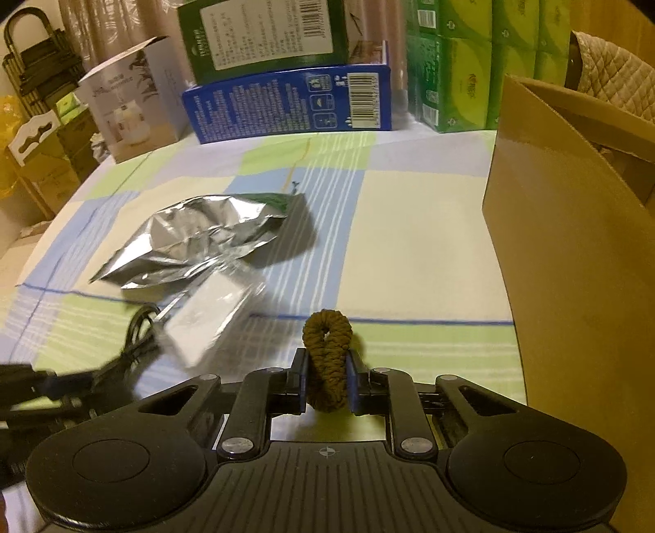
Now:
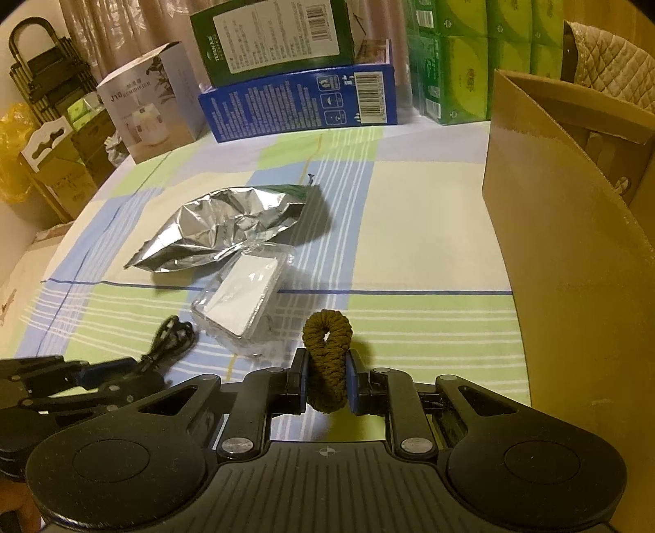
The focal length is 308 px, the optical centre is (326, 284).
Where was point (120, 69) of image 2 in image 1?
[104, 63]
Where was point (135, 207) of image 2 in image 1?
[110, 211]
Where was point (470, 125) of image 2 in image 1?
[469, 134]
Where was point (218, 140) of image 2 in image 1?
[201, 141]
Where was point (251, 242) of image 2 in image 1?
[226, 258]
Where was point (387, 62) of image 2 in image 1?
[383, 62]
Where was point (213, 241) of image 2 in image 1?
[184, 254]
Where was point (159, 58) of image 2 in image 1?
[144, 52]
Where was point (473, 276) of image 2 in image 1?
[472, 304]
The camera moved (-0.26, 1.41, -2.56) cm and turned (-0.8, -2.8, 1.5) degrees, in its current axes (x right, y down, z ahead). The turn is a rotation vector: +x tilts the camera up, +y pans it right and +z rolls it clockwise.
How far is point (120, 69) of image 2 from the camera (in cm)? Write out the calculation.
Match in image 1: (104, 63)
Lens distortion: too large to triangulate
Depth ≈ 33.5 cm
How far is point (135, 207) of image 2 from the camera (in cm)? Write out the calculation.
Match in image 1: (110, 211)
Lens distortion: too large to triangulate
Depth ≈ 36.7 cm
